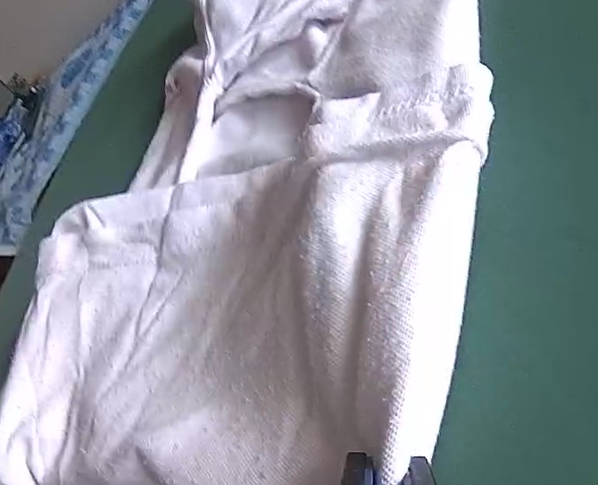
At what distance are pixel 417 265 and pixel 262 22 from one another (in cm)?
27.8

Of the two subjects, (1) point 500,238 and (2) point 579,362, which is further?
(1) point 500,238

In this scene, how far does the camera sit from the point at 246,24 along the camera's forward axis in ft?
1.356

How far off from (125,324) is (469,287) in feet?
0.464

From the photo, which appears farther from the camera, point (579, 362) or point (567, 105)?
point (567, 105)

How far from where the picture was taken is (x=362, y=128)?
21.4cm

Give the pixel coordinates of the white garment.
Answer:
(285, 261)

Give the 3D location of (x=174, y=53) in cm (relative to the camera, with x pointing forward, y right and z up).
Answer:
(56.8, -11.2, 16.8)

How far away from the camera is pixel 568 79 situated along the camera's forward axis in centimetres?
21.6

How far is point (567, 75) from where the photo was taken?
0.218 metres

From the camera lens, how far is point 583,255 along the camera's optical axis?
0.174 m

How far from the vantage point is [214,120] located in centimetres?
37.1

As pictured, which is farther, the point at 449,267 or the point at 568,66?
the point at 568,66

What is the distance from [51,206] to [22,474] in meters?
0.356

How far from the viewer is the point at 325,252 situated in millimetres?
188

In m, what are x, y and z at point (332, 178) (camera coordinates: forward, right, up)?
(0.205, 0.010, 0.020)

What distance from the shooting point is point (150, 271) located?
0.901ft

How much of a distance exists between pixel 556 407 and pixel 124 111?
0.501m
